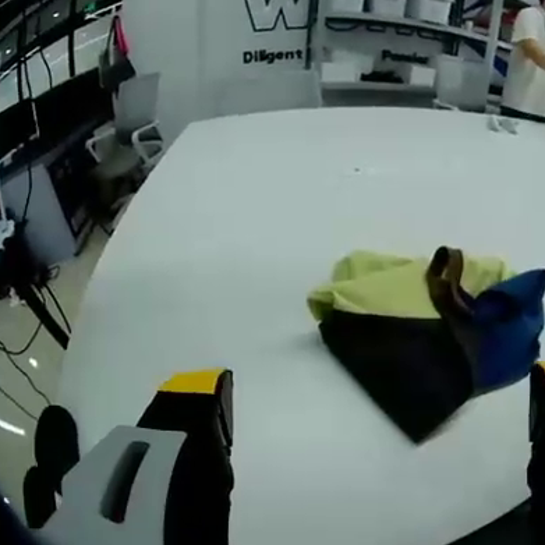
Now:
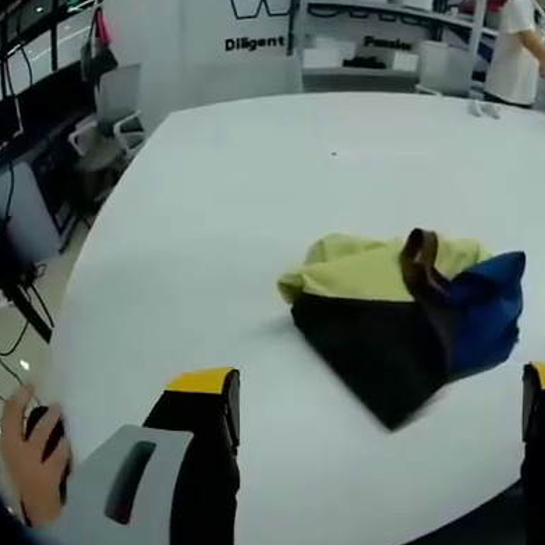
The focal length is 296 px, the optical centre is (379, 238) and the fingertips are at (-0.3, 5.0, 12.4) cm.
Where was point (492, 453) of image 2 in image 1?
[511, 466]
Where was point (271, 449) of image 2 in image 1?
[294, 461]
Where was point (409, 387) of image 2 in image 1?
[435, 402]
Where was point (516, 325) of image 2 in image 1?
[538, 341]
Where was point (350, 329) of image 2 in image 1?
[379, 345]
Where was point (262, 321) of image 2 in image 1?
[289, 336]
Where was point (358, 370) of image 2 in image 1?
[386, 385]
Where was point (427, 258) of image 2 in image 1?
[452, 276]
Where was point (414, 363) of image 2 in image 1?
[440, 378]
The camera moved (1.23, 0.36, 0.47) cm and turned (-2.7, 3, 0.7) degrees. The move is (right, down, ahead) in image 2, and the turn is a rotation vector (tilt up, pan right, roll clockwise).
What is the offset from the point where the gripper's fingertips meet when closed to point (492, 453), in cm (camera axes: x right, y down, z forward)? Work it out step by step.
Match in image 1: (511, 466)
Lens distortion: too large to triangulate
Depth by eye ~ 18.9 cm
Right of the camera ~ 9.7 cm
Down from the camera ~ 18.4 cm
Offset = (right, down, depth) - fingertips = (9.7, 18.4, 18.9) - (-0.3, 5.0, 12.4) = (10.0, 13.4, 6.5) cm
Would closing now pinch that exact spot? no
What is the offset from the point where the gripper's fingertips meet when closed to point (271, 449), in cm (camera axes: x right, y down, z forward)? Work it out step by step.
Match in image 1: (294, 461)
Lens distortion: too large to triangulate
Depth by eye ~ 17.6 cm
Right of the camera ~ -8.4 cm
Down from the camera ~ 16.5 cm
Offset = (right, down, depth) - fingertips = (-8.4, 16.5, 17.6) - (-0.3, 5.0, 12.4) = (-8.1, 11.5, 5.2) cm
Would closing now pinch that exact spot? no
